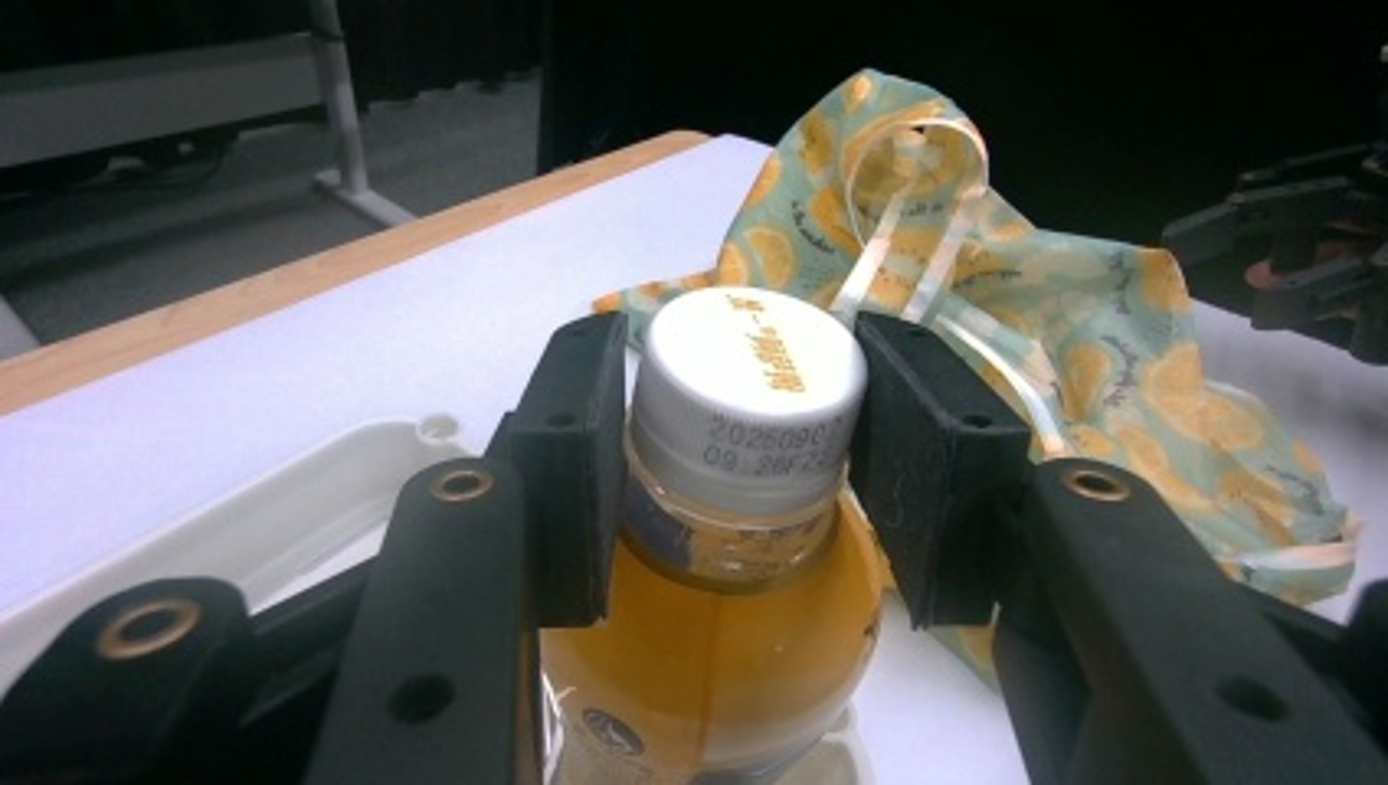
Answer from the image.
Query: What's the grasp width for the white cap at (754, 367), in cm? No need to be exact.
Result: Around 3 centimeters
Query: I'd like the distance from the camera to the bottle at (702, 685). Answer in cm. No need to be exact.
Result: Around 9 centimeters
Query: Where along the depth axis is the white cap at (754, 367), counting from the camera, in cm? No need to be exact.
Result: Around 9 centimeters
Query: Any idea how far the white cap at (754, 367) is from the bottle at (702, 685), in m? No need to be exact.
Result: Around 0.04 meters
